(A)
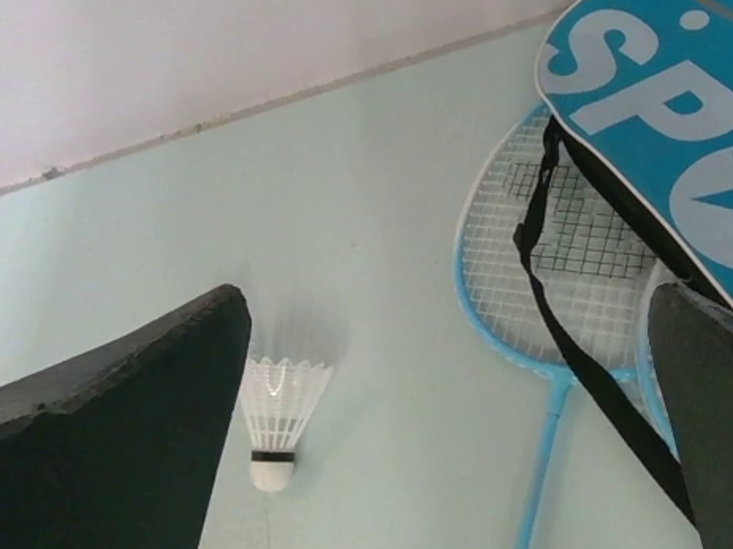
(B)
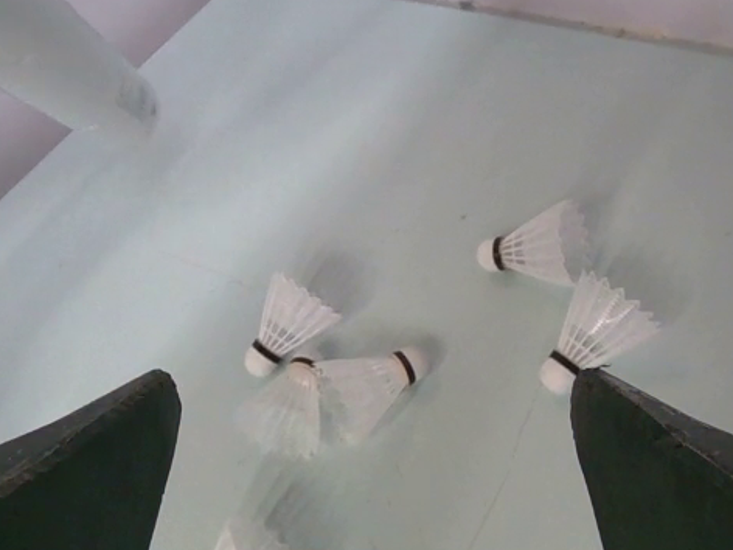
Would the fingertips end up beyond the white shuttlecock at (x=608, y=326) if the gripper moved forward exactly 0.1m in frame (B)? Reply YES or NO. NO
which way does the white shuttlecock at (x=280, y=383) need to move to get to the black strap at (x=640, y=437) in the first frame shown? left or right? right
